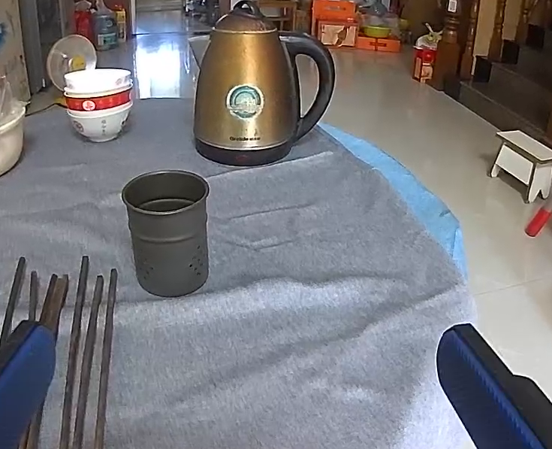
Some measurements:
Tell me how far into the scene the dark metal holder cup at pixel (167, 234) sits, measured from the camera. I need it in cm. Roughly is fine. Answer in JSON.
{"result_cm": 40}
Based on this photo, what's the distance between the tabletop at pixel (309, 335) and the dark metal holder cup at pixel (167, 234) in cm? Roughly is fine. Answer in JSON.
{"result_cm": 16}
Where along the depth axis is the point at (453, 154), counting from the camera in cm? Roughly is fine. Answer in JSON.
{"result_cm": 226}
